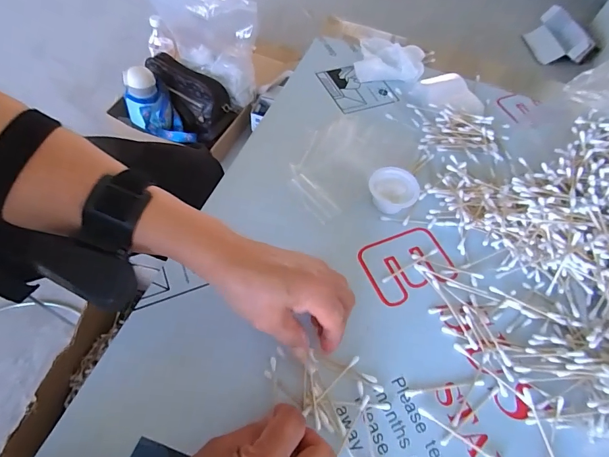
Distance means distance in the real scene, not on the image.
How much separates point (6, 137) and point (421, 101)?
462mm

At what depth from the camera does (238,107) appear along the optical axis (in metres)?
1.039

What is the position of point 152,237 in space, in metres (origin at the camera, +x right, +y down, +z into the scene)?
(-0.109, 0.006, 0.267)

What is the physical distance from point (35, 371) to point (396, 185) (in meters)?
0.774

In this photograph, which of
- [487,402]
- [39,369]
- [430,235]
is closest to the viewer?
[487,402]

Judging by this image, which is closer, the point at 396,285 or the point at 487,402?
the point at 487,402

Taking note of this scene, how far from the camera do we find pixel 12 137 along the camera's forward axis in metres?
0.268

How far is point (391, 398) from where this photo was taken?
318 mm

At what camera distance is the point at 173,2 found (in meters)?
0.874

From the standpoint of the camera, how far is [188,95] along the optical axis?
97.1 centimetres

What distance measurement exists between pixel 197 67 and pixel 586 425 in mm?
1047

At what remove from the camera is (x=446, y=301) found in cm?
36.6

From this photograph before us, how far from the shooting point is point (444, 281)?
37.8cm

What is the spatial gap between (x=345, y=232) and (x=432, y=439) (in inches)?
8.03

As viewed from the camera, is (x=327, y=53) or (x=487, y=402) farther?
(x=327, y=53)

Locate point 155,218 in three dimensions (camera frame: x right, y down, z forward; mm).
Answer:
(-107, -7, 267)

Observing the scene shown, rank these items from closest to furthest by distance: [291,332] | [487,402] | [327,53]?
[291,332] < [487,402] < [327,53]

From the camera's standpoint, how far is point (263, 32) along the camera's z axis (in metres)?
1.535

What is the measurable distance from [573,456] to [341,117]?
0.421 metres

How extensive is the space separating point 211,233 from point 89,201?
0.277ft

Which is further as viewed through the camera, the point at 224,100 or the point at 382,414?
the point at 224,100

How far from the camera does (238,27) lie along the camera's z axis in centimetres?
86.7

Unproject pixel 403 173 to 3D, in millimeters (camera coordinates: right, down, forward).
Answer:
(111, -62, 417)
